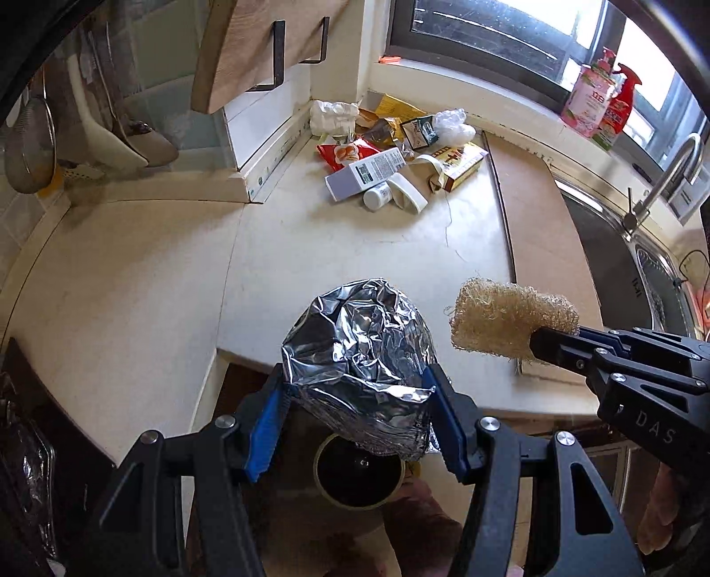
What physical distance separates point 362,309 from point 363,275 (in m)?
0.16

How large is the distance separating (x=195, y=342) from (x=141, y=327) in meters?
0.08

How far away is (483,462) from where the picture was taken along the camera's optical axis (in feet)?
0.20

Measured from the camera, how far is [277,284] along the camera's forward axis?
26.0cm

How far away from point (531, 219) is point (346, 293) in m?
0.36

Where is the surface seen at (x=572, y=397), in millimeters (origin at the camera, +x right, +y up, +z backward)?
(240, -107, -215)

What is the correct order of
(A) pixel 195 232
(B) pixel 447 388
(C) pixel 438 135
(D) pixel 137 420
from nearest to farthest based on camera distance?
(B) pixel 447 388 → (D) pixel 137 420 → (A) pixel 195 232 → (C) pixel 438 135

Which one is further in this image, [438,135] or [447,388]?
[438,135]

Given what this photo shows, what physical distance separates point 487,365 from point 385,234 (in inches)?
6.98

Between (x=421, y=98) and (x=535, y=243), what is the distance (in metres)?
0.39

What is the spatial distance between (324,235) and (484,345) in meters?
0.21

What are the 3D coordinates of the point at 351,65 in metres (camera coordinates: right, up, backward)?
(-0.004, 0.403, -0.343)

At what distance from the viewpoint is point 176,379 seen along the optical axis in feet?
0.67

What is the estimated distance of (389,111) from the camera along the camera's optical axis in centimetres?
38.4

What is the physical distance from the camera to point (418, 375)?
11.0cm

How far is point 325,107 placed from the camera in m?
0.35

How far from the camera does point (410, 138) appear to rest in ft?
1.26

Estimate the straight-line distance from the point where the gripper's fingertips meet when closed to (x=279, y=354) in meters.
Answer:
0.12

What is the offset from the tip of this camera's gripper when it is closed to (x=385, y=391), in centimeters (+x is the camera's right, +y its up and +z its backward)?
(1.2, 0.2, 3.6)

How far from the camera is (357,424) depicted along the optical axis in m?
0.10

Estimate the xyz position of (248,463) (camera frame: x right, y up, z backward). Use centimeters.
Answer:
(-3.0, -4.6, -6.3)

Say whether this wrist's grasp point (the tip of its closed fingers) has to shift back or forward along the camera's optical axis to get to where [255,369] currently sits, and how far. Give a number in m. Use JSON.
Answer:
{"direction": "forward", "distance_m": 0.107}

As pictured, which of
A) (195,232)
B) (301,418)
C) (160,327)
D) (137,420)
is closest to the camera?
(137,420)

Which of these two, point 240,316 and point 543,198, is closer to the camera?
point 240,316

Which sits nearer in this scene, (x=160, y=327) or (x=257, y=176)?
(x=160, y=327)

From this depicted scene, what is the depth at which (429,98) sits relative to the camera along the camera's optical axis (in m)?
0.45

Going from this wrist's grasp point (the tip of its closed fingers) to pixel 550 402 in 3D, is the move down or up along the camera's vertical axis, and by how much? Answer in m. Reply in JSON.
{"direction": "down", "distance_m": 0.071}
